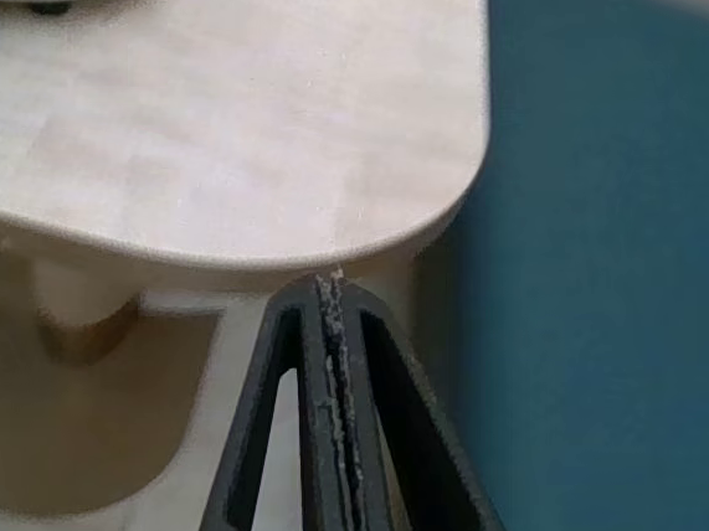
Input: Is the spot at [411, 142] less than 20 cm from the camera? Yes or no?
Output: No
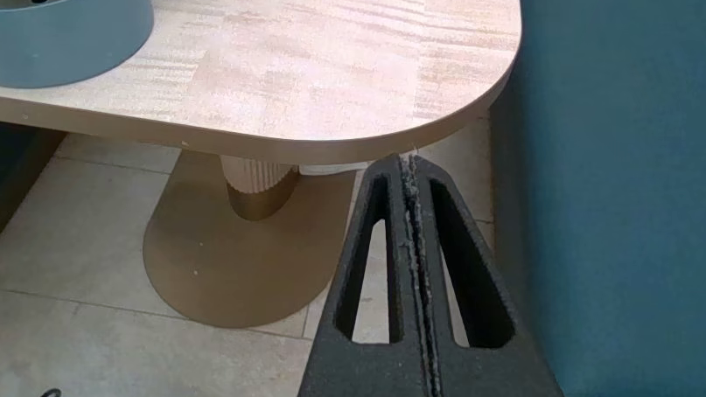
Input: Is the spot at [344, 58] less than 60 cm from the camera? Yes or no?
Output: Yes
